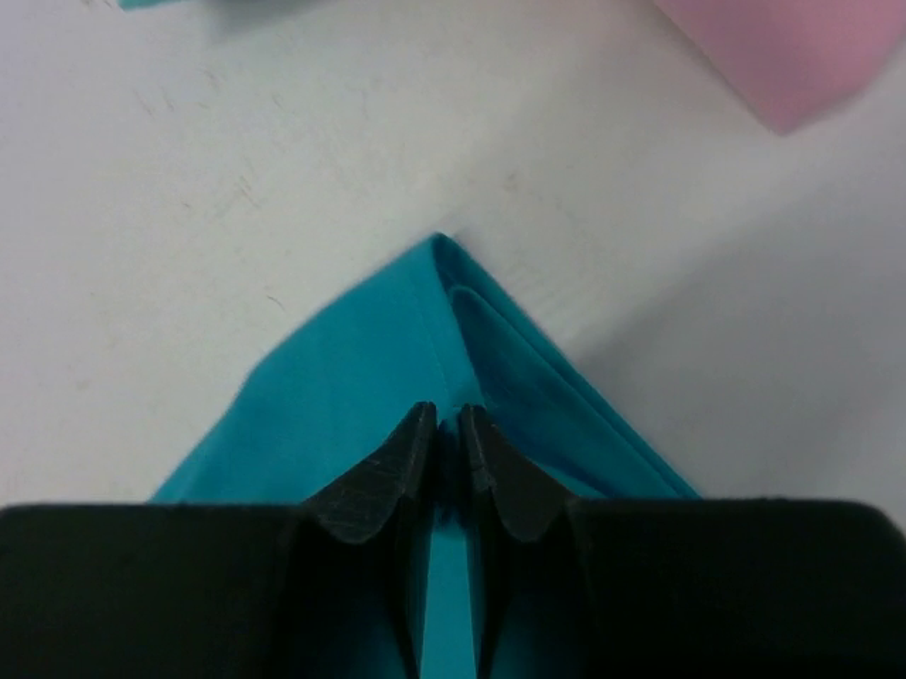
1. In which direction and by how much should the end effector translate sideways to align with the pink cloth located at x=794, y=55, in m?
Probably 0.093 m to the right.
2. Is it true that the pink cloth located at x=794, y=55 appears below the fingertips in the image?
No.
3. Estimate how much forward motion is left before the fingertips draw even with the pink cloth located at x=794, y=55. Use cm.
The pink cloth located at x=794, y=55 is 6.7 cm ahead.
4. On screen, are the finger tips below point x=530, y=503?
No.
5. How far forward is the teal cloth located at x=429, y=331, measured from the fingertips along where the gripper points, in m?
Something like 0.040 m.
